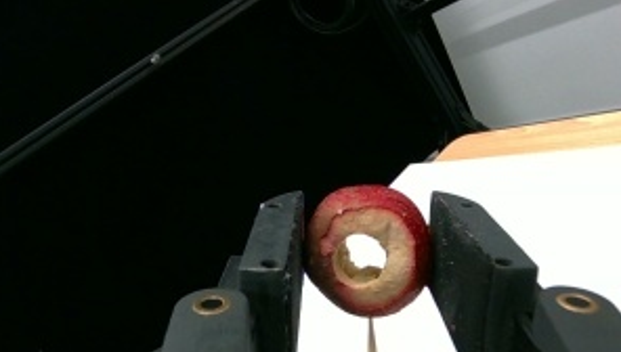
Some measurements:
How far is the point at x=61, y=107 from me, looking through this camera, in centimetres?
Close to 110.6 centimetres.
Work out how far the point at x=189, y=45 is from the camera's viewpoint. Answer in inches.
I'd say 48.0 inches.
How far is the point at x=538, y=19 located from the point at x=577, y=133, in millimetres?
About 1143 millimetres, straight-line.
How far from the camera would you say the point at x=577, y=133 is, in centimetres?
Depth: 48.9 centimetres.
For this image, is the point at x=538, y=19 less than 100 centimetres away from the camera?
no
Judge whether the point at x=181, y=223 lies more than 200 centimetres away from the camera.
no
